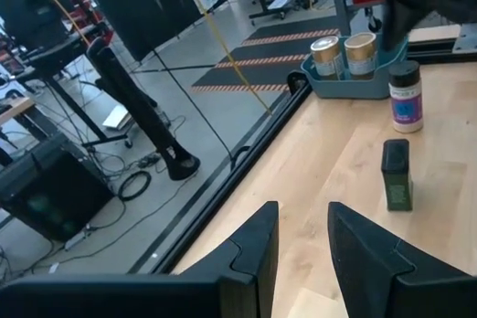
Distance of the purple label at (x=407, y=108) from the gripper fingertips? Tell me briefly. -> 42.1cm.
